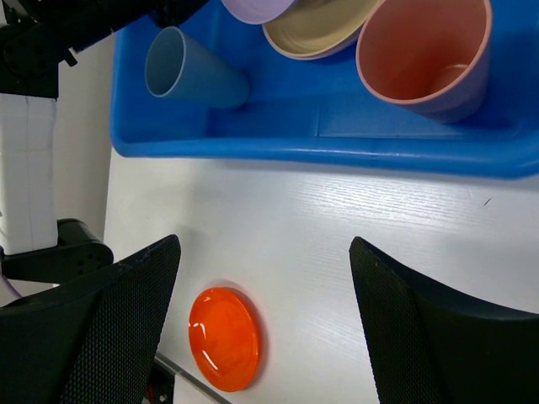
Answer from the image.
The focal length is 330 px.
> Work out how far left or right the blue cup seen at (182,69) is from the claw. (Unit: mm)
Left by 107 mm
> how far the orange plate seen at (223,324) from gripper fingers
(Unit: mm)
Around 401 mm
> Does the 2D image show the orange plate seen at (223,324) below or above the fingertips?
Below
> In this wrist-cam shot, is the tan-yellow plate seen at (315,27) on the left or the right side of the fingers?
Right
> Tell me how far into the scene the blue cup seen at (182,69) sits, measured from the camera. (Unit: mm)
Around 386 mm
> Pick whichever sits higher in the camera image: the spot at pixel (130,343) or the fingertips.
The fingertips
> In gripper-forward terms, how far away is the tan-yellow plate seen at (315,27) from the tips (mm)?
Around 348 mm
